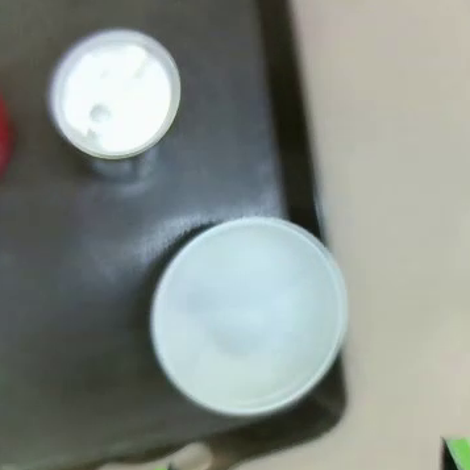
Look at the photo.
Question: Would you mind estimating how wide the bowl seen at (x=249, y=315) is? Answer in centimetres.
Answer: 11.8 centimetres

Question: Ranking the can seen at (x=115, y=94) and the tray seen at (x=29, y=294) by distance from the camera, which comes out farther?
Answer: the tray

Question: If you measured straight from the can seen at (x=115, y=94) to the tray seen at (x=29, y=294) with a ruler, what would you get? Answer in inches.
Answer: 6.3 inches

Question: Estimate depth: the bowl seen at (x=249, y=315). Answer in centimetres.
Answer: 31.1 centimetres

